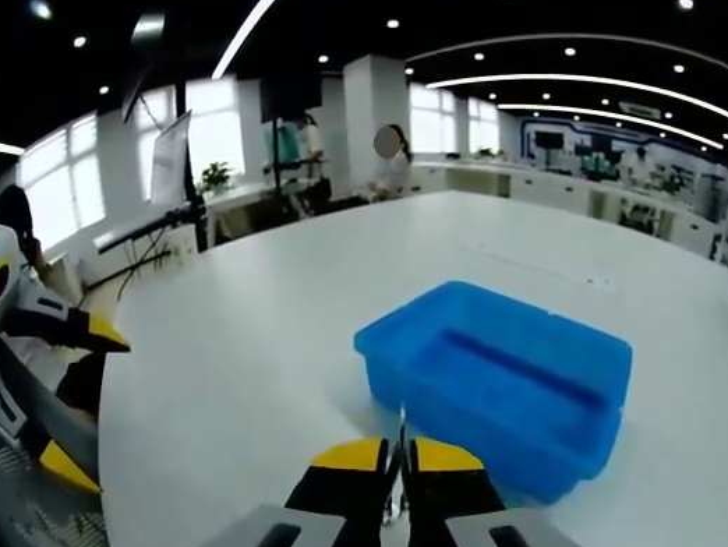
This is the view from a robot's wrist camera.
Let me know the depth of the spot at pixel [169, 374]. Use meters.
About 0.239 m.
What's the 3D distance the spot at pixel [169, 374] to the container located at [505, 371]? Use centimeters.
About 31.4 cm.
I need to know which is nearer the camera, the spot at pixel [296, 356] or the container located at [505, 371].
The container located at [505, 371].
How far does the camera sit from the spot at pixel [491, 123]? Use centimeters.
About 536.2 cm.
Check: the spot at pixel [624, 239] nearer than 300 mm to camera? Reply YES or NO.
NO.
